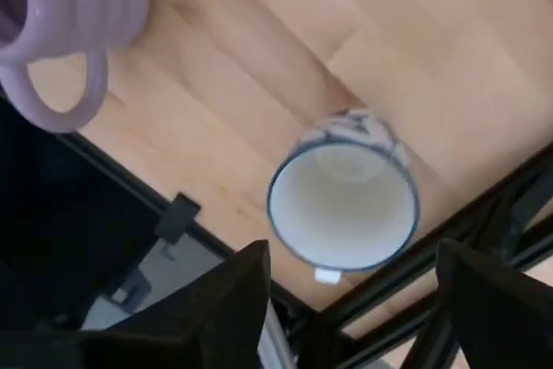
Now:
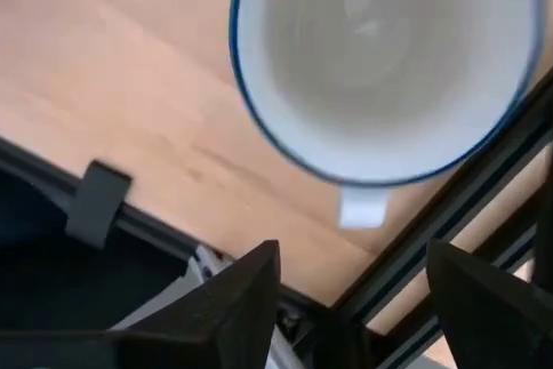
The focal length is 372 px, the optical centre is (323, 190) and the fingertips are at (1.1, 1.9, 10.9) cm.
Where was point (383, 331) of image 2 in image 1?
[355, 337]
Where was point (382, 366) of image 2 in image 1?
[348, 361]
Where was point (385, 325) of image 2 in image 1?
[357, 332]
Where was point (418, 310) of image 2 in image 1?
[383, 326]
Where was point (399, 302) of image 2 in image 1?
[367, 320]
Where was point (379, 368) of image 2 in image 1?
[345, 363]
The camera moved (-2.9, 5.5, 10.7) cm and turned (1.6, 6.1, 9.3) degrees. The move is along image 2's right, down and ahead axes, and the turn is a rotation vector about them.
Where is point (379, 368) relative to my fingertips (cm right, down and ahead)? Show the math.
Match in image 1: (345, 363)
Lens distortion: small
Without the rotation = (345, 363) rotated by (-1.6, -6.1, -9.3) degrees = (334, 372)
Shift in x = 334 - 379 = -45 px
Pixels from centre = 334 - 323 = 11 px
Depth = (focal length * move right - pixels from centre * move ahead) / shift = (372 * (-2.9) - 11 * 10.7) / (-45) = (-1078.8 - 117.7) / (-45) = -1196.5 / (-45) = 26.6 cm
Right of the camera = (x - centre x) * depth / focal length = (379 - 323) * 26.6 / 372 = 4.0 cm
Down from the camera = (y - centre y) * depth / focal length = (368 - 190) * 26.6 / 372 = 12.7 cm
From the fingertips = (right, down, depth) - fingertips = (4.0, 12.7, 26.6) - (1.1, 1.9, 10.9) = (2.9, 10.8, 15.7) cm
Between the fingers? no
